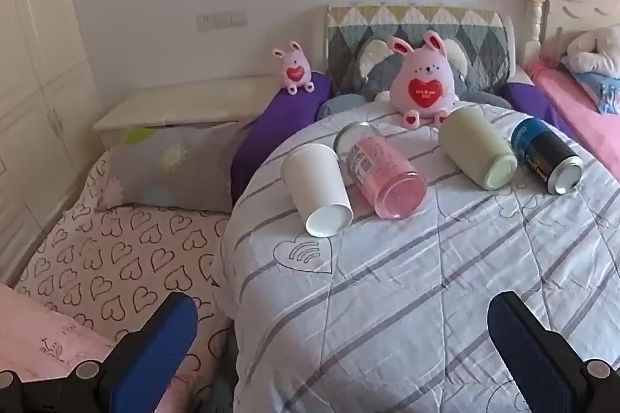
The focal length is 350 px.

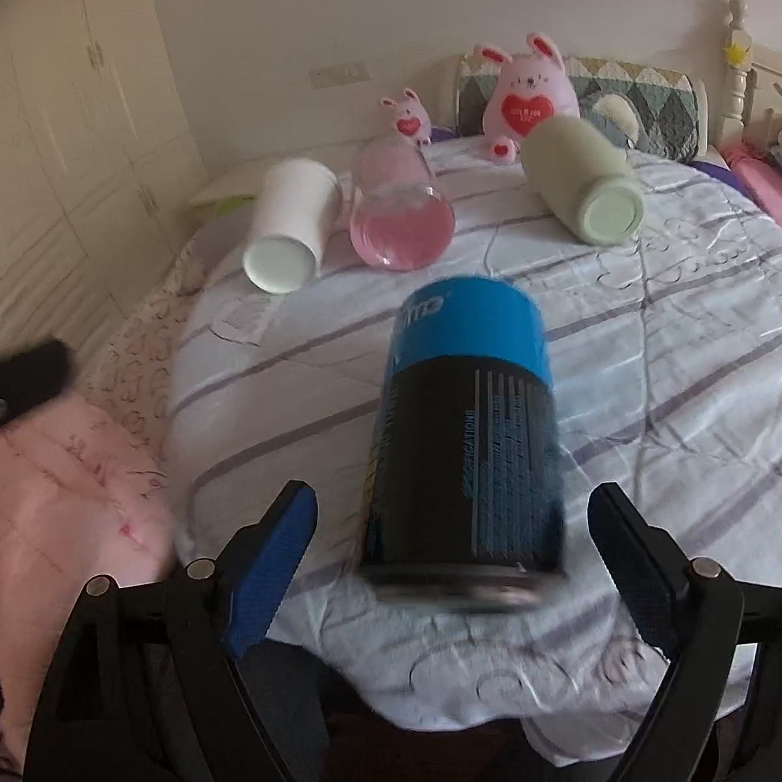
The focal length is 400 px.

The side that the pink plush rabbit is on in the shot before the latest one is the right.
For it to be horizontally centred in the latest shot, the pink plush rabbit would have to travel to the left.
